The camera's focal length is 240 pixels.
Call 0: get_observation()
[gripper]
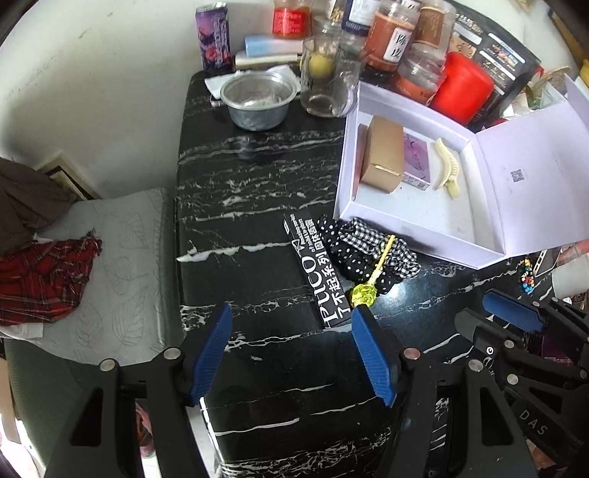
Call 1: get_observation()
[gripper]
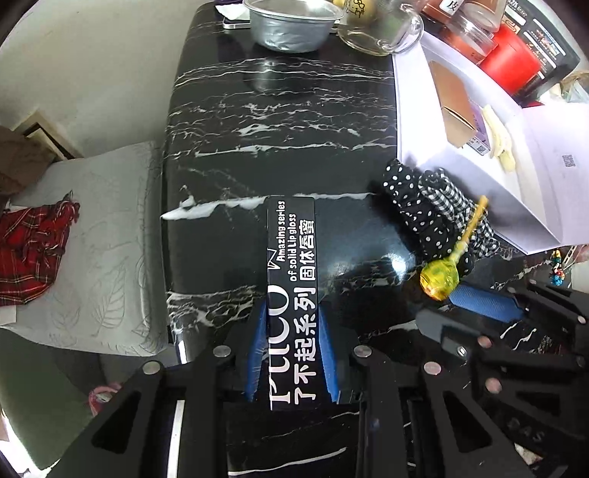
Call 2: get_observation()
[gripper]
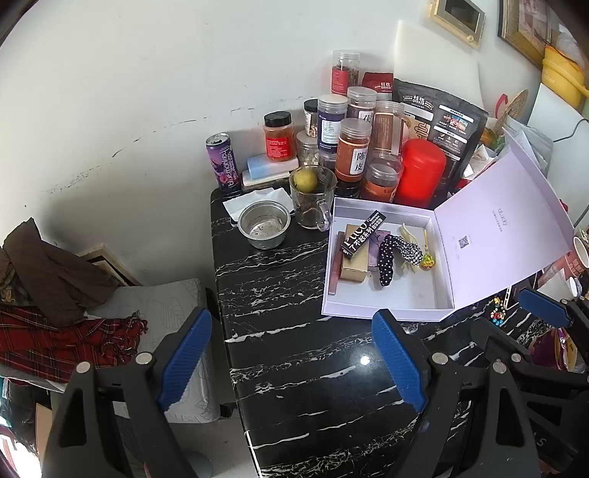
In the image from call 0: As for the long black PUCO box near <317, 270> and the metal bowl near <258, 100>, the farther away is the metal bowl.
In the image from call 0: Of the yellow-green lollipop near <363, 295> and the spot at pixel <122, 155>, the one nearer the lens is the yellow-green lollipop near <363, 295>.
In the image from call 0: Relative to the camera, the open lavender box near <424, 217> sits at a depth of 26.7 centimetres.
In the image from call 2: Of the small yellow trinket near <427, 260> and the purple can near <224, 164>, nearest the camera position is the small yellow trinket.
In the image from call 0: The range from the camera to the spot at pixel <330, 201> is 26.4 centimetres.
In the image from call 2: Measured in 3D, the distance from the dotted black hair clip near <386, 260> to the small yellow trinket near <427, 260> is 9.7 centimetres.
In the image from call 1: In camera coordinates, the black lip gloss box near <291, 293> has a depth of 11.4 centimetres.
